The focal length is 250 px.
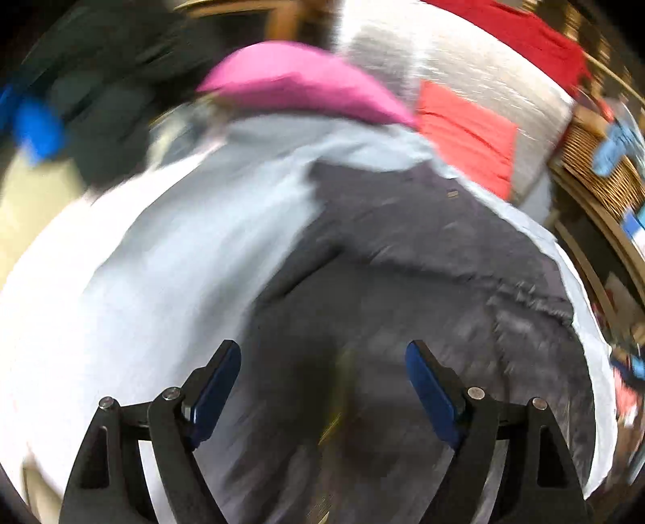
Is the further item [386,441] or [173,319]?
[173,319]

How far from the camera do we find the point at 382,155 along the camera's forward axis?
0.454 m

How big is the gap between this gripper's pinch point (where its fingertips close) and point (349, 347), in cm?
6.9

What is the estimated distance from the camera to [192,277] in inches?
8.74

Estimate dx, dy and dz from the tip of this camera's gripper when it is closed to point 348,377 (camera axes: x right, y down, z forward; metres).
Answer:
(0.021, 0.041, 0.046)

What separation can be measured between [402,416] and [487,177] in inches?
31.03

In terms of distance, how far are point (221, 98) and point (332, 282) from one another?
46.3cm

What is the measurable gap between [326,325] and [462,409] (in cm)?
14.3

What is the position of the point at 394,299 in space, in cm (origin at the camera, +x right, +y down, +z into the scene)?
(7.2, 2.1, 23.5)

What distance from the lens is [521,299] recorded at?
0.285 metres

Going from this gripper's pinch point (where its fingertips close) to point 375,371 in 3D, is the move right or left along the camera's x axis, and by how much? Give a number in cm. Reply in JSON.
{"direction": "right", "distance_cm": 4.3}

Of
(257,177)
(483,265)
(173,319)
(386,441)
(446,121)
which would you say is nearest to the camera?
(386,441)

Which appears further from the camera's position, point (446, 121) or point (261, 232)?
point (446, 121)

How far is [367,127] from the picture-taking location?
17.81 inches

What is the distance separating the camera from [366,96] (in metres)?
0.373

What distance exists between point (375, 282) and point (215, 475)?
0.220 metres

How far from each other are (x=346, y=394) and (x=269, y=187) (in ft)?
0.946

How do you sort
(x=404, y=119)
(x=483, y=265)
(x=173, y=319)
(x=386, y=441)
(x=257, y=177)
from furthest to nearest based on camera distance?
1. (x=404, y=119)
2. (x=257, y=177)
3. (x=483, y=265)
4. (x=173, y=319)
5. (x=386, y=441)

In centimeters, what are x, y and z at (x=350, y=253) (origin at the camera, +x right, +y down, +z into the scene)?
(3.1, -2.6, 26.1)

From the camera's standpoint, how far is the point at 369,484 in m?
0.125

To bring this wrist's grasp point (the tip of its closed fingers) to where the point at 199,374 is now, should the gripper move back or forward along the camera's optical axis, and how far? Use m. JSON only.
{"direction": "back", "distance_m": 0.050}

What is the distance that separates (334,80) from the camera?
0.344m

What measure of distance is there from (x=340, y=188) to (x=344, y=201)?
30 millimetres

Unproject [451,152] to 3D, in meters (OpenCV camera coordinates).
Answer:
(0.403, -0.386, 0.621)

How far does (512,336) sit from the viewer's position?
23.6 cm

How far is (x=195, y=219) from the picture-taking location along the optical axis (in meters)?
0.275

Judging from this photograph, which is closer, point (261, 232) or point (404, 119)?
point (261, 232)
